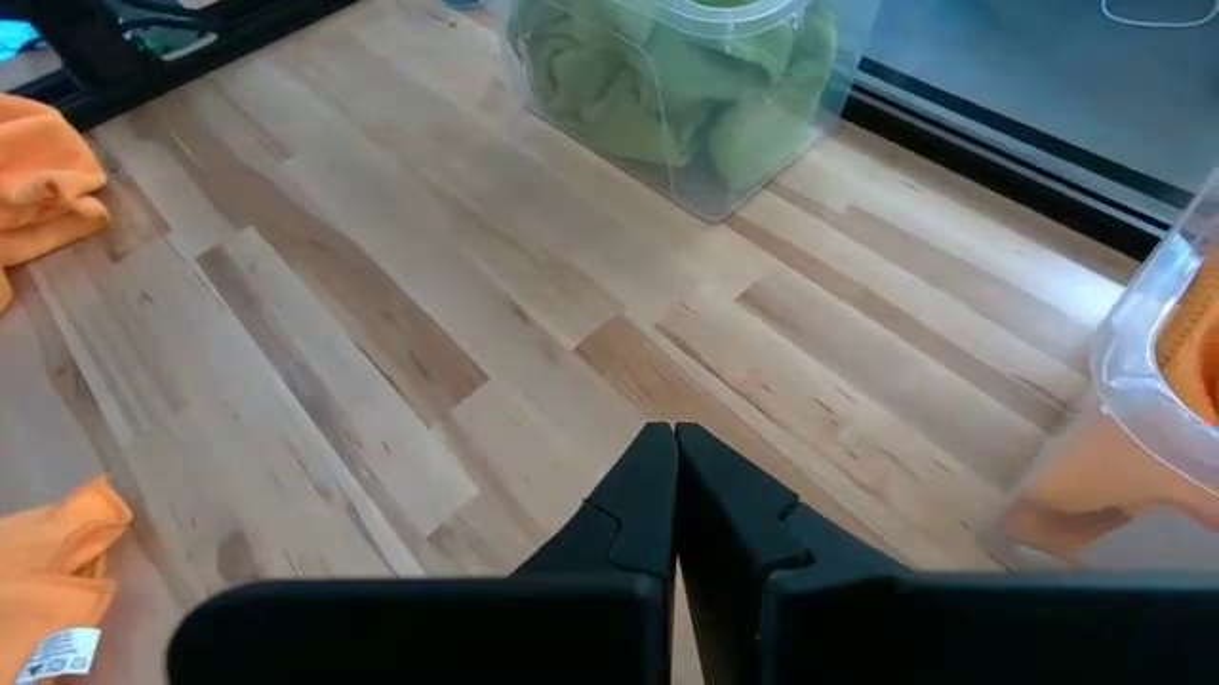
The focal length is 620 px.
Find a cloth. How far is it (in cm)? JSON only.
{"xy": [661, 94], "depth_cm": 35.0}
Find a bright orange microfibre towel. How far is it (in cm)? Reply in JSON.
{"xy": [58, 539], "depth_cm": 29.0}
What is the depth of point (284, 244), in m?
0.42
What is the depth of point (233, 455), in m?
0.34
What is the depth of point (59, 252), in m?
0.44
